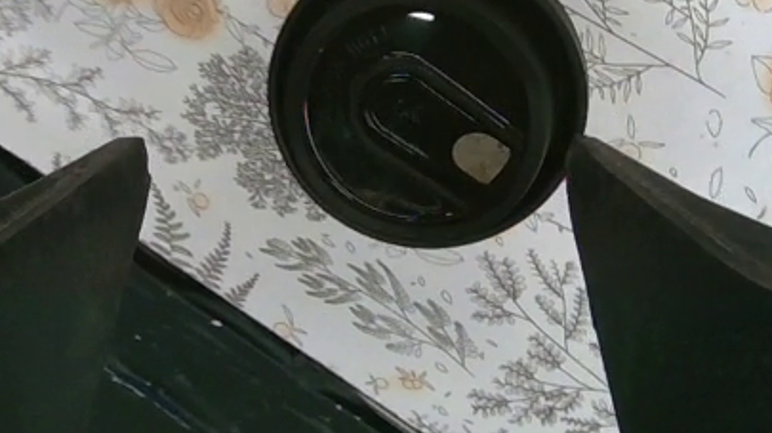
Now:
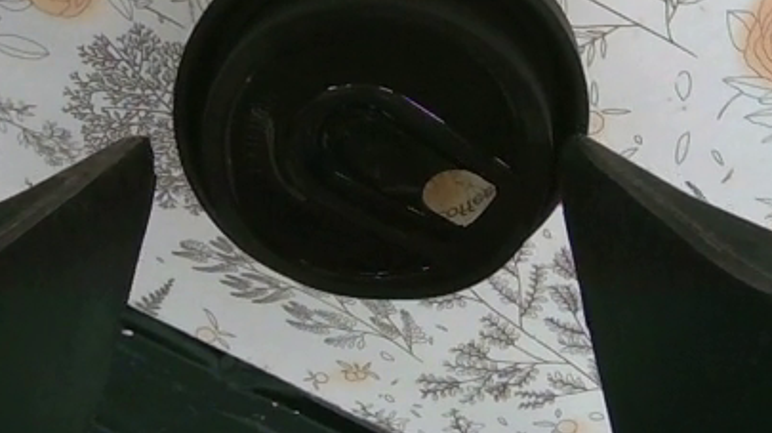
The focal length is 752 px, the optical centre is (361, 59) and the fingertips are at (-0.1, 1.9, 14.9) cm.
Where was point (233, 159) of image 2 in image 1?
[309, 111]
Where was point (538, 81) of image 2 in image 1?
[544, 70]
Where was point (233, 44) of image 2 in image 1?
[310, 28]
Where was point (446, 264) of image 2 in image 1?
[467, 212]
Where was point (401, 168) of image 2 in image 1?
[435, 127]
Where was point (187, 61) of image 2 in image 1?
[276, 56]
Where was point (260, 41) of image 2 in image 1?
[330, 21]
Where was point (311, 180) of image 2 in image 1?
[365, 131]
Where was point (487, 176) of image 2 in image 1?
[503, 140]
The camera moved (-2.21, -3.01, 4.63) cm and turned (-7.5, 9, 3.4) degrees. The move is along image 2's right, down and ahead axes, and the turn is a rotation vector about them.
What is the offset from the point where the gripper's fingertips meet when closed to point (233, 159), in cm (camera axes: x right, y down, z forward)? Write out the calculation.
Match in image 1: (309, 111)
Lens distortion: small
Corrected for the turn = (309, 111) rotated by (7.5, -9, -3.4) degrees = (188, 19)
Disparity in y = 19 - 159 = -140 px
Pixels from centre = 19 - 59 = -40 px
Depth = (focal length * move down - pixels from centre * move ahead) / disparity = (752 * (-3.01) - (-40) * 4.63) / (-140) = (-2263.52 - (-185.2)) / (-140) = -2078.32 / (-140) = 14.8 cm
Right of the camera = (x - centre x) * depth / focal length = (233 - 361) * 14.8 / 752 = -2.5 cm
Down from the camera = (y - centre y) * depth / focal length = (159 - 59) * 14.8 / 752 = 2.0 cm
Offset = (right, down, depth) - fingertips = (-2.5, 2.0, 14.8) - (-0.1, 1.9, 14.9) = (-2.4, 0.1, -0.1) cm
If I closed now, would that point be between the fingertips? maybe
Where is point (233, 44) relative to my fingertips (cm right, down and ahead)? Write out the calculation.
Match in image 1: (310, 28)
Lens distortion: small
Corrected for the turn = (310, 28) rotated by (7.5, -9, -3.4) degrees = (183, -67)
Disparity in y = -67 - 44 = -111 px
Pixels from centre = -67 - 59 = -126 px
Depth = (focal length * move down - pixels from centre * move ahead) / disparity = (752 * (-3.01) - (-126) * 4.63) / (-111) = (-2263.52 - (-583.38)) / (-111) = -1680.14 / (-111) = 15.1 cm
Right of the camera = (x - centre x) * depth / focal length = (233 - 361) * 15.1 / 752 = -2.6 cm
Down from the camera = (y - centre y) * depth / focal length = (44 - 59) * 15.1 / 752 = -0.3 cm
Offset = (right, down, depth) - fingertips = (-2.6, -0.3, 15.1) - (-0.1, 1.9, 14.9) = (-2.5, -2.2, 0.2) cm
If I closed now, would that point be between the fingertips? no
